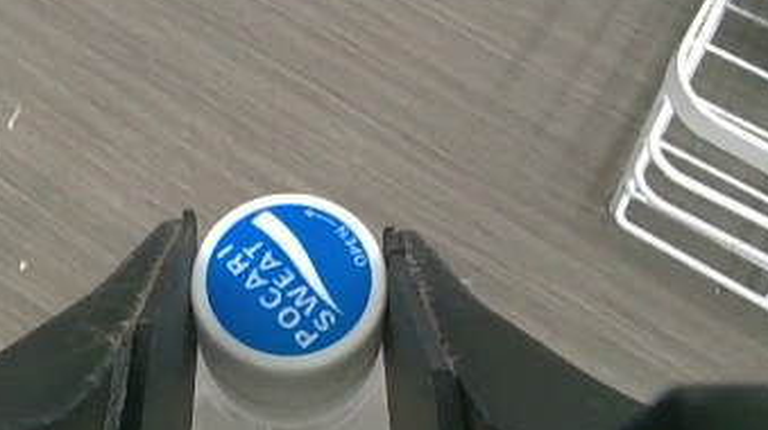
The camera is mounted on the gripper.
Input: Find the true width of the cap. [inches] Round it. Leave out the unit.
Output: 1
Input: Work out how far the cap is from the camera's viewpoint. [inches] Round it. Leave out the unit.
Output: 5
